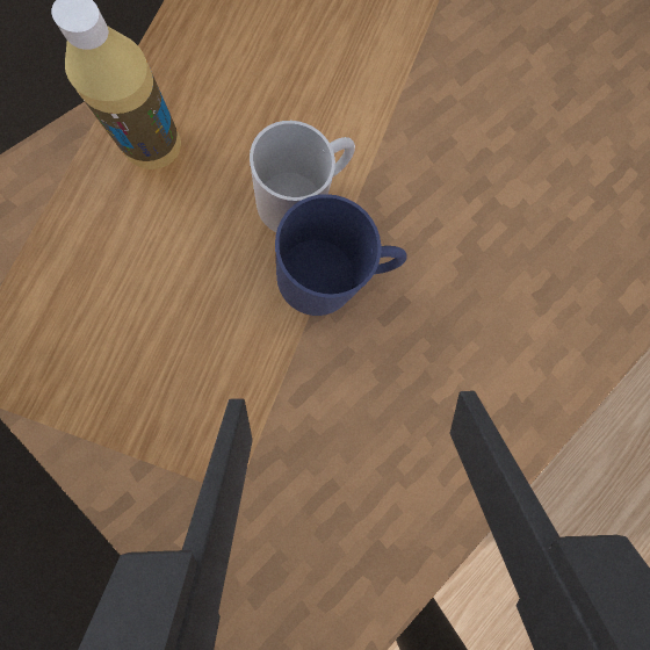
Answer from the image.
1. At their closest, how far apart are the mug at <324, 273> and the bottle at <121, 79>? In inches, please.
6.1 in
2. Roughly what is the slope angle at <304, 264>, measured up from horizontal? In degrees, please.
0°
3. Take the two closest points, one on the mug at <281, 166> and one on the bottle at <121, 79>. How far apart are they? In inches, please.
3.7 in
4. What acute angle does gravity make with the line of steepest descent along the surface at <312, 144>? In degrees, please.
0°
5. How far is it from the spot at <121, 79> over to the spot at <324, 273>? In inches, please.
9.2 in
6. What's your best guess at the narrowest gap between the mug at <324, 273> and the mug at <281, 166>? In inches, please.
0.3 in
